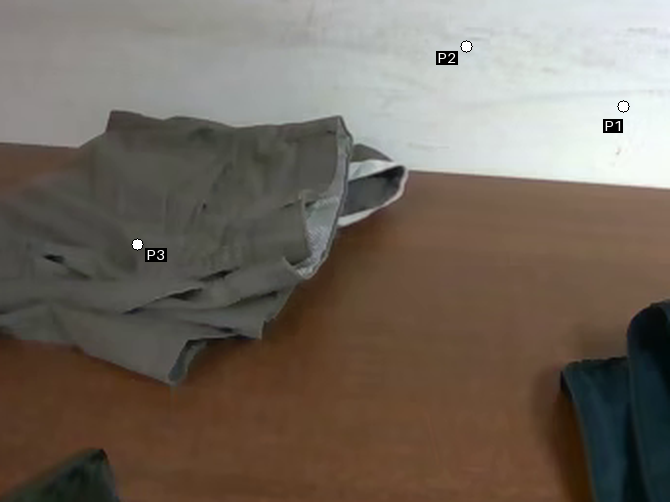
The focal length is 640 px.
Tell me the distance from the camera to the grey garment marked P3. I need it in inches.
That's 17.2 inches.
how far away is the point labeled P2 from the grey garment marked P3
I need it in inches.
roughly 13.0 inches
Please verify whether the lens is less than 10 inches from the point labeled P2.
no
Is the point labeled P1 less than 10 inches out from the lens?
no
